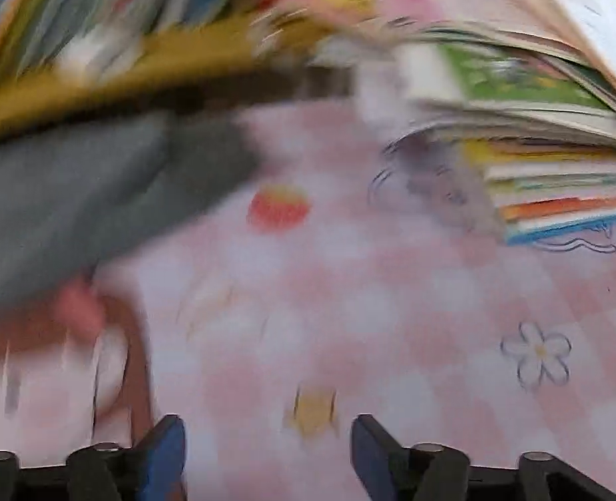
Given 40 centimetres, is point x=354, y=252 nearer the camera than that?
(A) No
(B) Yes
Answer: B
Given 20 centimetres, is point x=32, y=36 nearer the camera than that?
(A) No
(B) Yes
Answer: A
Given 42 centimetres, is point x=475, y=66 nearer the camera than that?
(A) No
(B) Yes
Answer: B
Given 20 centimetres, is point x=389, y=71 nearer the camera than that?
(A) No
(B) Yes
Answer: A
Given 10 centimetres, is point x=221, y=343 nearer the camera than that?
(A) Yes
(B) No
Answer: B
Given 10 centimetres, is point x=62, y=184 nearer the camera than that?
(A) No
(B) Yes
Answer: A
